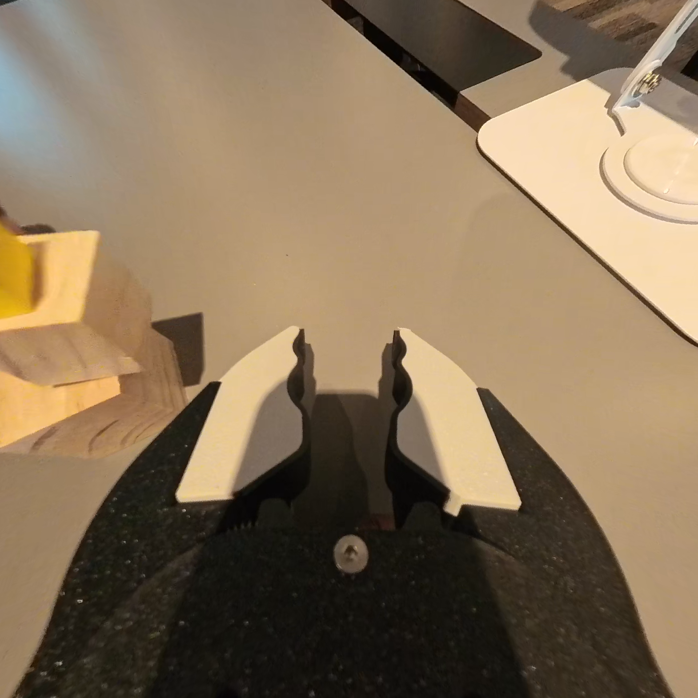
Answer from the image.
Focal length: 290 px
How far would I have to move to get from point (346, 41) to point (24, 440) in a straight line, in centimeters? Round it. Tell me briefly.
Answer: Taking depth into account, point (346, 41) and point (24, 440) are 42 cm apart.
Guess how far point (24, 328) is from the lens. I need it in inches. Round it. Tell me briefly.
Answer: The estimated depth of point (24, 328) from the camera is 3 in.
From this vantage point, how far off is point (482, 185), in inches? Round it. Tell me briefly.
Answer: From the viewpoint of this photo, point (482, 185) is 8 in away.
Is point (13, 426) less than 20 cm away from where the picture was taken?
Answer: Yes.
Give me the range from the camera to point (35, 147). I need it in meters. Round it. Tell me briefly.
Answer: Along the camera's viewing axis, point (35, 147) is 0.27 m out.
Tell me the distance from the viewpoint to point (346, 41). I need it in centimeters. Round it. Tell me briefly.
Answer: The z-distance from the camera to point (346, 41) is 30 cm.
